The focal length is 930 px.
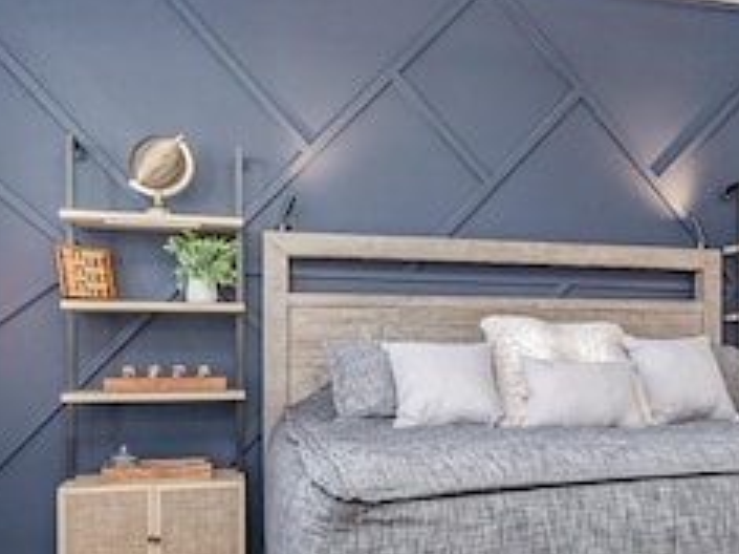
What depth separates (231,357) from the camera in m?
3.99

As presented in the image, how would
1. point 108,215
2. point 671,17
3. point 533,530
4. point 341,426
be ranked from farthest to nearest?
point 671,17 > point 108,215 > point 341,426 > point 533,530

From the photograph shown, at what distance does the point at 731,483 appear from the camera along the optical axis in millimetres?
1874

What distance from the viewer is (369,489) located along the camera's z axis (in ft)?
5.82

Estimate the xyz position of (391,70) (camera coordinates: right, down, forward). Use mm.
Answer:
(128, -887, 4168)

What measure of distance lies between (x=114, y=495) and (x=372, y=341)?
3.42 ft

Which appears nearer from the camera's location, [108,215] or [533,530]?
[533,530]

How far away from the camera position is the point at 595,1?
14.2ft

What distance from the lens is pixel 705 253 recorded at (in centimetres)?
416

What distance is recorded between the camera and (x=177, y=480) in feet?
11.7

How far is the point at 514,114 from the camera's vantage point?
4234 millimetres

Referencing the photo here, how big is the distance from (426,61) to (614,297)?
135cm

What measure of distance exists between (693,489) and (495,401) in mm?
1315

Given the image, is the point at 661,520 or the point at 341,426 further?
the point at 341,426

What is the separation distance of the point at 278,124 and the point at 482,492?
8.48ft

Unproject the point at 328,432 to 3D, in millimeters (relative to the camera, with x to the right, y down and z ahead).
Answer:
(-99, 451, 2729)

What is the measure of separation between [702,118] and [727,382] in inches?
57.6

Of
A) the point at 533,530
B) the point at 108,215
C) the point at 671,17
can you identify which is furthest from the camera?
the point at 671,17

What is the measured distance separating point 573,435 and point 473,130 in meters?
2.14

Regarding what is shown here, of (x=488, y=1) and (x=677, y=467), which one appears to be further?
(x=488, y=1)

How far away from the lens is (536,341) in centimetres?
338

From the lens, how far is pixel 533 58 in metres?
4.27

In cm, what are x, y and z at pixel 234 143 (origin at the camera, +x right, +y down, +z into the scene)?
(-51, -54, 408)
